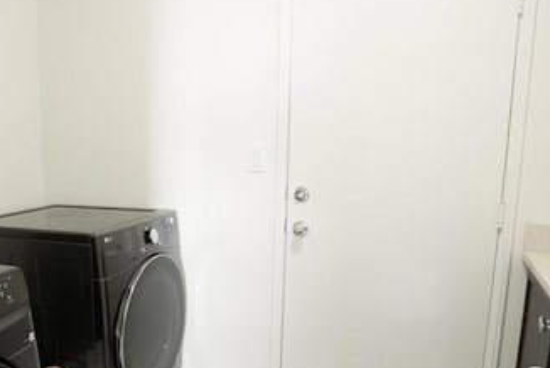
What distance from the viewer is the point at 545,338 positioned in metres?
1.72

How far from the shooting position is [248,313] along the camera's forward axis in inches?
97.3

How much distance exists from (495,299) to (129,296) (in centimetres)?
136

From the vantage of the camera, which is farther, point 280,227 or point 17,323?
point 280,227

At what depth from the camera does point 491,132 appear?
2.22 m

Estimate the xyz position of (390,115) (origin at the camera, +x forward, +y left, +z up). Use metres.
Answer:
(2.28, -0.41, 0.24)

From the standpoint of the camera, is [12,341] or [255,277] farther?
[255,277]

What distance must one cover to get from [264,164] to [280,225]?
26 cm

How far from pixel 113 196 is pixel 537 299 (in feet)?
5.53

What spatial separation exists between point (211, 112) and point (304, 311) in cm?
93

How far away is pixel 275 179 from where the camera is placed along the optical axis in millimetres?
2388

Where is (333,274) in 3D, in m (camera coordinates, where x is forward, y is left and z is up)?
(2.38, -0.23, -0.37)

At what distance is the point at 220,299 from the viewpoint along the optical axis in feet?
8.19

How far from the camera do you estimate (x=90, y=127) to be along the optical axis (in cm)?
253

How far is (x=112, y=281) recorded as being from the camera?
6.16 ft

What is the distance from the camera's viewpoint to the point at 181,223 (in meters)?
2.50

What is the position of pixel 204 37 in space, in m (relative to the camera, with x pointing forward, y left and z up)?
(2.41, 0.30, 0.59)

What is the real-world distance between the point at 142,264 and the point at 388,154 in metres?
1.02

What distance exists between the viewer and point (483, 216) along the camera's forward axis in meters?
2.25

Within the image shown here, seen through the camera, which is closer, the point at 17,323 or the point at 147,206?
the point at 17,323

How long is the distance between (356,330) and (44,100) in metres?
1.73
